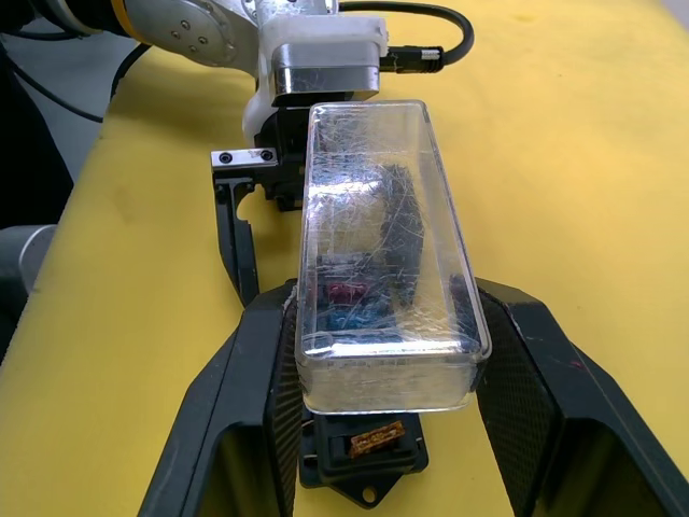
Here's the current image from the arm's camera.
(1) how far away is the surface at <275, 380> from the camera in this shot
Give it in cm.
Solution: 6 centimeters
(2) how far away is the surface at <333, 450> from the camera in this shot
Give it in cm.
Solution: 16 centimeters
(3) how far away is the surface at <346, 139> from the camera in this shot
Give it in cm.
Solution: 11 centimeters
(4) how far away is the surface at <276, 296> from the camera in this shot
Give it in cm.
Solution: 9 centimeters
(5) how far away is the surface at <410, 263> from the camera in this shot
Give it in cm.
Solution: 9 centimeters
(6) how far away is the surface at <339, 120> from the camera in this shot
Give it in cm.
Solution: 12 centimeters
